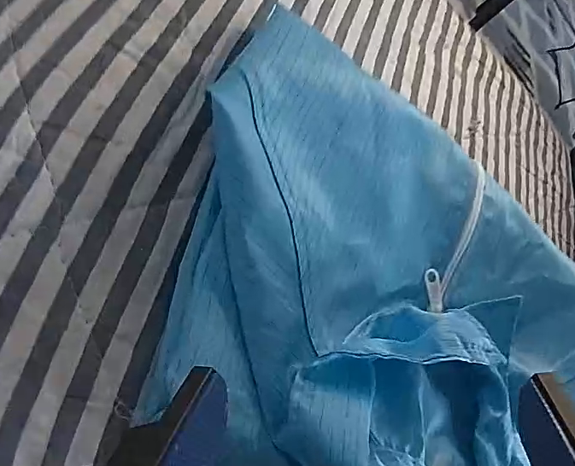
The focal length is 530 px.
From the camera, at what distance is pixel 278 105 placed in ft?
0.950

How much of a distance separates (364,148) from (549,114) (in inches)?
21.58

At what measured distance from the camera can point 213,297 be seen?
0.245 meters

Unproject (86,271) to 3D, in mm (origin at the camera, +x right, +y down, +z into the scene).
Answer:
(-92, 17, 227)

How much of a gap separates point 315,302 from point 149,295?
0.284 feet

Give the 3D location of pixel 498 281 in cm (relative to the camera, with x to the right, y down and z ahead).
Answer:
(15.1, 3.5, 35.5)

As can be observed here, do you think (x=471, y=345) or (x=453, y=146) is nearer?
(x=471, y=345)

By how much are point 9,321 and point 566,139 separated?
2.640 ft

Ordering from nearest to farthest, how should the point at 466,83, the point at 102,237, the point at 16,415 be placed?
the point at 16,415 < the point at 102,237 < the point at 466,83

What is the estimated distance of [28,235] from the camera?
0.699 ft

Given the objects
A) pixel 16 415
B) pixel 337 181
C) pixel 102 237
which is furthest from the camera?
pixel 337 181

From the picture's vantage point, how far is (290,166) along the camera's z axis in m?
0.279

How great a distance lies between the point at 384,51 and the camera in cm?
44.5

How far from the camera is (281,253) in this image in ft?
0.860

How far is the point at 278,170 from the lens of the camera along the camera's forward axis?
0.271 meters

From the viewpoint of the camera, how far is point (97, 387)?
21.5 centimetres

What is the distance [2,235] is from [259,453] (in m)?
0.153

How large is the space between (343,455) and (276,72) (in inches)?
8.25

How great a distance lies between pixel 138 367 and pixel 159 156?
0.352 ft

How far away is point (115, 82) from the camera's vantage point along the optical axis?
260 millimetres

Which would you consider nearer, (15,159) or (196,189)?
(15,159)

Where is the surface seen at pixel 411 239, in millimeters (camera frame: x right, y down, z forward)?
(80, 4, 334)

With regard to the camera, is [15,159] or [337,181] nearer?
[15,159]
